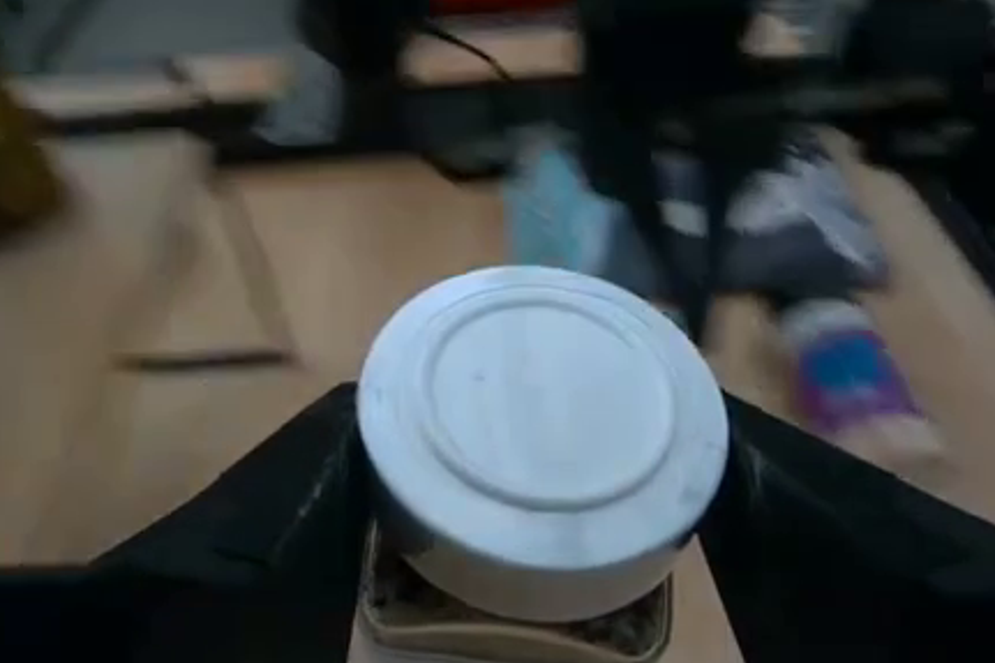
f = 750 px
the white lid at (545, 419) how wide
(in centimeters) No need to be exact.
Somewhere near 4 cm.
